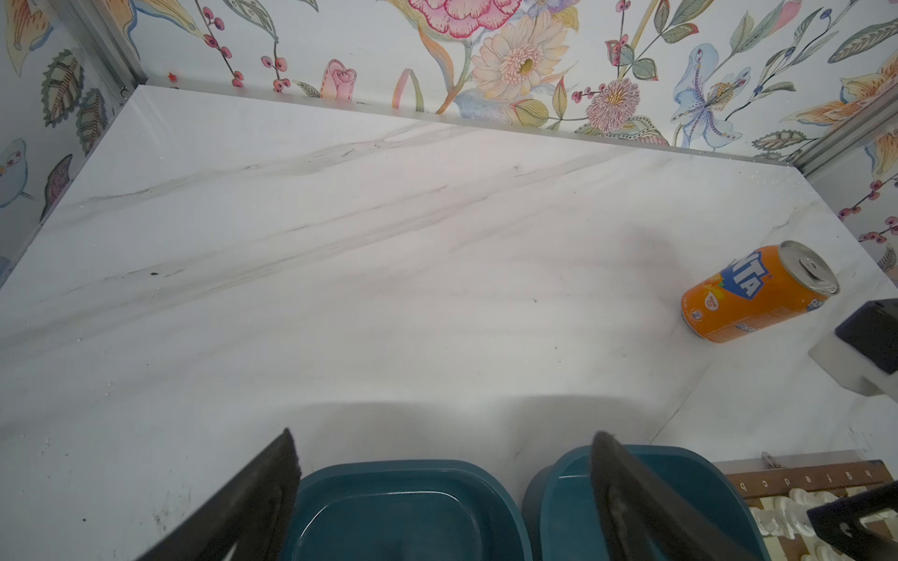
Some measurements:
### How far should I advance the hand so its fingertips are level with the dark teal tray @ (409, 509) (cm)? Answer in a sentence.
Measured along the approach axis, the fingertips are short of the dark teal tray @ (409, 509) by 7.9 cm.

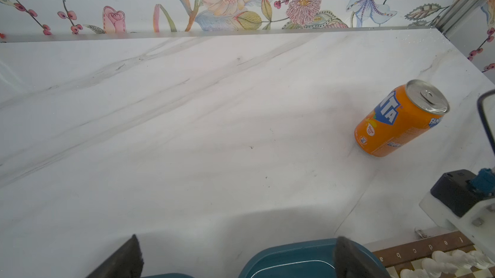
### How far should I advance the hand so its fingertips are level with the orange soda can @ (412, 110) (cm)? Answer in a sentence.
Measured along the approach axis, the fingertips are short of the orange soda can @ (412, 110) by 17.9 cm.

